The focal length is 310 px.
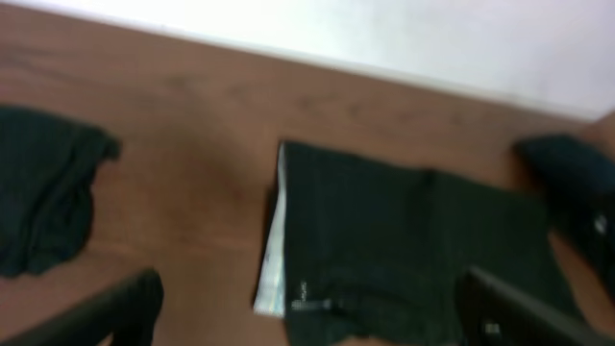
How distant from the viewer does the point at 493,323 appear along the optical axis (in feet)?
0.26

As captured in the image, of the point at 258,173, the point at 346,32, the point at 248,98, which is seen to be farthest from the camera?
the point at 346,32

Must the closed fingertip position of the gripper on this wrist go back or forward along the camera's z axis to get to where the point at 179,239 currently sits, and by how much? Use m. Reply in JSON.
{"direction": "forward", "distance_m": 0.258}

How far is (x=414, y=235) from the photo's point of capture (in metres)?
0.45

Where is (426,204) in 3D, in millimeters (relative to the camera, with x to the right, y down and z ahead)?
(180, 47, 485)

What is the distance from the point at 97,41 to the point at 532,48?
761mm

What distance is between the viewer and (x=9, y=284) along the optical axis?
28.7 cm

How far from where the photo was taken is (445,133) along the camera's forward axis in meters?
0.60

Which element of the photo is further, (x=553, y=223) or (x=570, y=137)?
(x=570, y=137)

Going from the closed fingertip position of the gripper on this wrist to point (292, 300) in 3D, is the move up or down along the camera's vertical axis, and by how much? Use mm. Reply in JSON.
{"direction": "down", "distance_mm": 109}

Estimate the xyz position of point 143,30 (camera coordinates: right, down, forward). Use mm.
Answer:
(-256, -220, 473)

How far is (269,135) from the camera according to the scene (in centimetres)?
46.1

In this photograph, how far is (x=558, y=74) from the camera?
68.6 centimetres

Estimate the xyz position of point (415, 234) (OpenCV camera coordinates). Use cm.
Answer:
(15.2, 8.8, 45.1)

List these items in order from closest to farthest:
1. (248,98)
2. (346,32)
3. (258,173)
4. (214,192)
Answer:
(214,192) → (258,173) → (248,98) → (346,32)

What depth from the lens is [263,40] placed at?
0.52 meters

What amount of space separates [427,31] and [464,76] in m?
0.17

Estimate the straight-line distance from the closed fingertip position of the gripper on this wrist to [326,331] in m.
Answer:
0.29

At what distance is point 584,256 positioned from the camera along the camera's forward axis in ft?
1.87

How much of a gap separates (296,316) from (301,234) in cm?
9.3

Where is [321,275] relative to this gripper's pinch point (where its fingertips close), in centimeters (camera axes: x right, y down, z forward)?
(1.4, 8.7, 27.5)

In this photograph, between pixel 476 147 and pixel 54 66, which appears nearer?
pixel 54 66

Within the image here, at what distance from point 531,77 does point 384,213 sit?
0.53 meters

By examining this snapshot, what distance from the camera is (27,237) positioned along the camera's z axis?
11.29 inches

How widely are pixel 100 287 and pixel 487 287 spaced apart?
353mm

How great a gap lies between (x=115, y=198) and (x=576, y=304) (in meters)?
0.70

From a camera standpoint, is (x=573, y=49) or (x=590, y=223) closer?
(x=590, y=223)
